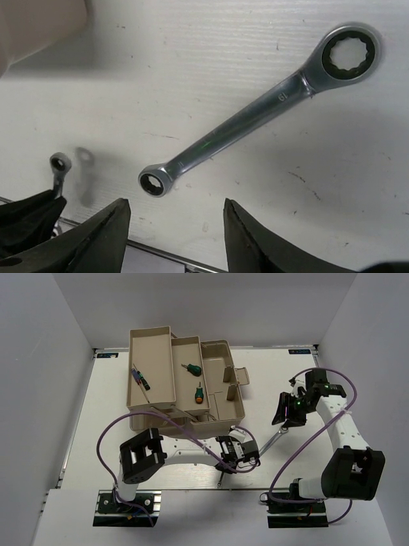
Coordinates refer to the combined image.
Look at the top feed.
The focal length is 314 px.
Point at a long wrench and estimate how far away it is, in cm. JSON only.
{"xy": [253, 118], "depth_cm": 23.7}
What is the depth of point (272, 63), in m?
0.21
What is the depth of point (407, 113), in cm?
19.7
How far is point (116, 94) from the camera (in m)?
0.28
